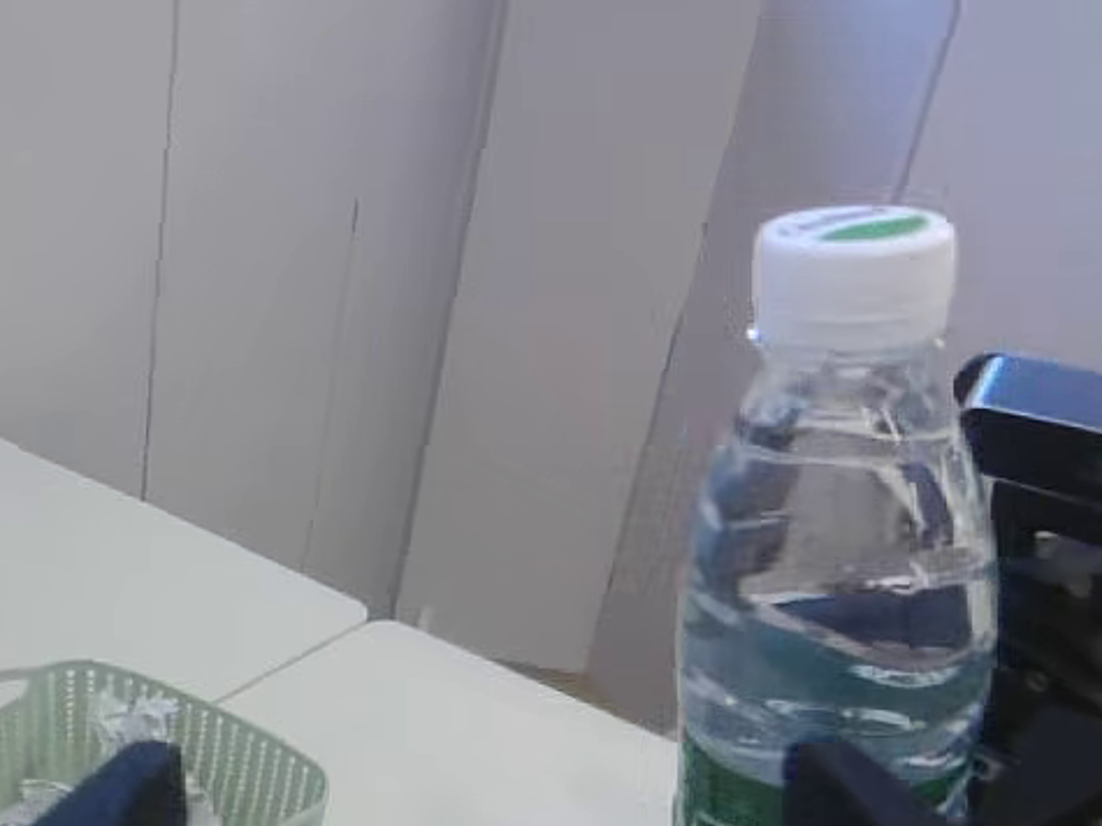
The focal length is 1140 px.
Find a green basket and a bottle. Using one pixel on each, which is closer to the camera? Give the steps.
Green basket: at (258, 813), depth ~ 65.8 cm
Bottle: at (847, 583), depth ~ 19.6 cm
Comparison: 19.6 < 65.8
Closer to the camera: bottle
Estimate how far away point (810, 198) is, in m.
1.741
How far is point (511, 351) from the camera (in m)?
2.076
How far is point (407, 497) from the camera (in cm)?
221.2
